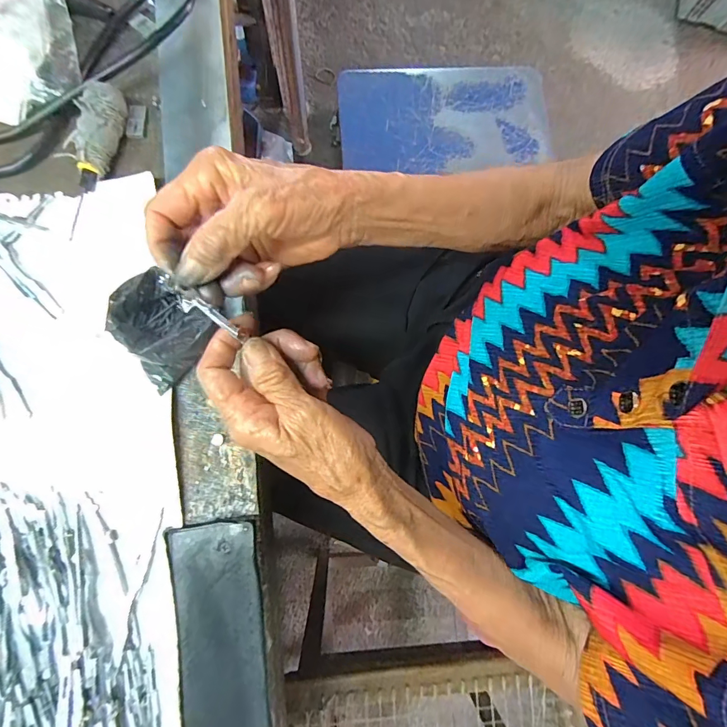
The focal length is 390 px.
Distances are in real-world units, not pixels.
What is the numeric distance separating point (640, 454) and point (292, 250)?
0.708 ft

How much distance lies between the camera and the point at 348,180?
220 mm

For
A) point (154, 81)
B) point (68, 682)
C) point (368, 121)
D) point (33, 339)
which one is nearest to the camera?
point (68, 682)

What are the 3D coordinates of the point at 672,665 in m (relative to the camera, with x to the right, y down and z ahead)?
(0.126, 0.123, 0.161)

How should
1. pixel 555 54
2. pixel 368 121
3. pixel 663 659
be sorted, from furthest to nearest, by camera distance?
pixel 555 54 > pixel 368 121 > pixel 663 659

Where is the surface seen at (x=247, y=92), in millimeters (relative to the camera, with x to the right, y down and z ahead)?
(-318, -743, 1082)

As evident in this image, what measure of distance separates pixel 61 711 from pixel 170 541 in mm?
109

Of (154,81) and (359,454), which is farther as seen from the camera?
(154,81)

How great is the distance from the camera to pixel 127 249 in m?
0.30

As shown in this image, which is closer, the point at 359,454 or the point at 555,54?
the point at 359,454

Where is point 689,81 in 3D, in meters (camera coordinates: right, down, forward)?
(0.956, -0.827, 1.154)

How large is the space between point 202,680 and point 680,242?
1.249 feet

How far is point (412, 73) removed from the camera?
0.99m

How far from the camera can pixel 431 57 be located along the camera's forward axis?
46.19 inches

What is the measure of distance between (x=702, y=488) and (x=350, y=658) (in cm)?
43.2

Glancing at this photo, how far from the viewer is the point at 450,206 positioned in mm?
267

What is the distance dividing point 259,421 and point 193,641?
0.16 m

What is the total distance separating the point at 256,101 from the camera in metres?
1.10

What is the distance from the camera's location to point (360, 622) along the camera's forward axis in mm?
901

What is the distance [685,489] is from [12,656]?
387 mm

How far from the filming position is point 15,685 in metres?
0.24

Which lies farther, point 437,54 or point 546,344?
point 437,54

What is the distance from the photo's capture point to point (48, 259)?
29.9cm
